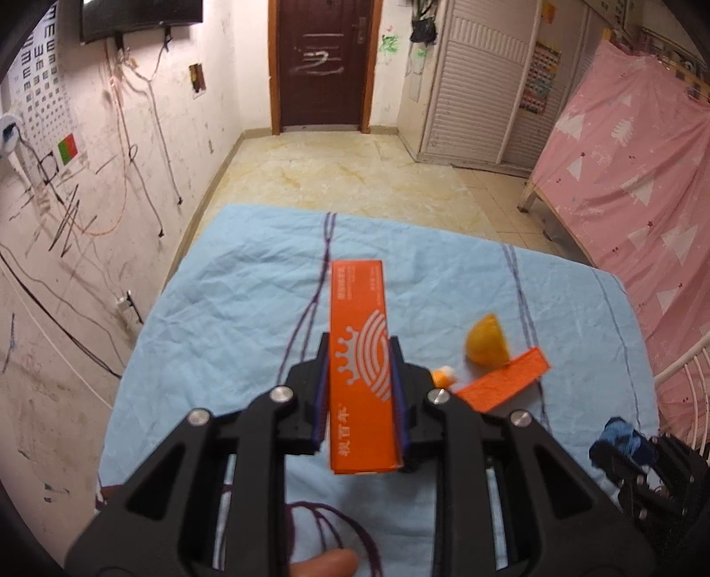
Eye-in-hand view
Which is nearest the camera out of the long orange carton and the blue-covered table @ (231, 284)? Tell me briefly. Looks like the long orange carton.
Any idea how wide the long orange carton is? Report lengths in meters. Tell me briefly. Probably around 0.023 metres.
